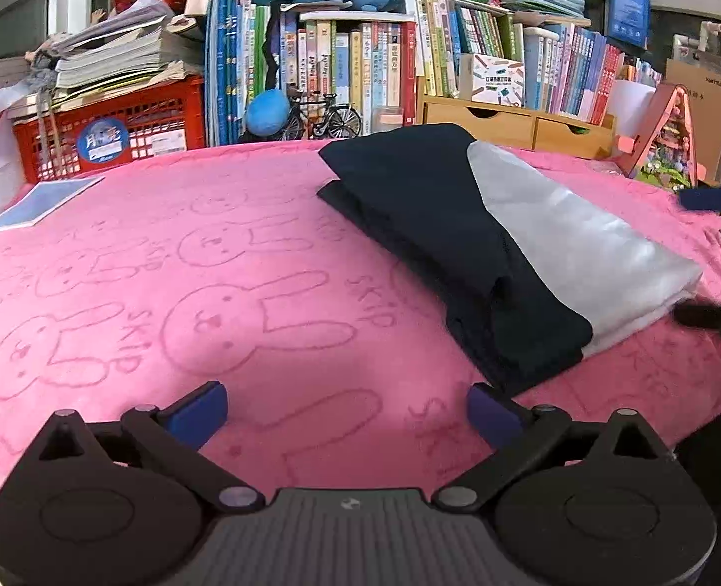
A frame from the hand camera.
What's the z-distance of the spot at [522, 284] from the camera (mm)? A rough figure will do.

183 millimetres

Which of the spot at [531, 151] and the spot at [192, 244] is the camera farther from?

the spot at [531, 151]

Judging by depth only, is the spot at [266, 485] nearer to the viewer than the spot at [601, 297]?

yep

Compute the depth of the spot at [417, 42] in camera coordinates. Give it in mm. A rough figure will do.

585 millimetres

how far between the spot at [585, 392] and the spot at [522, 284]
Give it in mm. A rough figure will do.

66 millimetres

